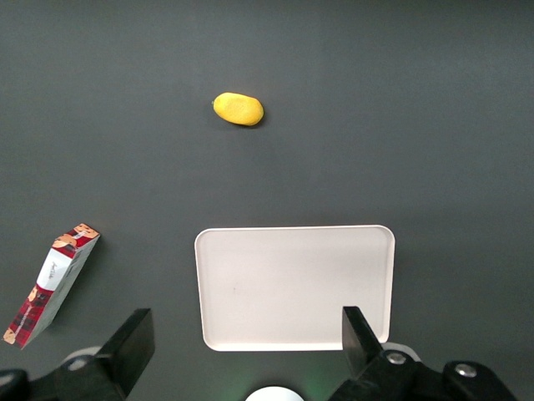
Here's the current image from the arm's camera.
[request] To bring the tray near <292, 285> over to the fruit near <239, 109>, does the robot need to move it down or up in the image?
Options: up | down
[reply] up
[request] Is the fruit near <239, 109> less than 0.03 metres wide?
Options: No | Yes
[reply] No
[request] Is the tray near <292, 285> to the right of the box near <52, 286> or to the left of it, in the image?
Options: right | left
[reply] right
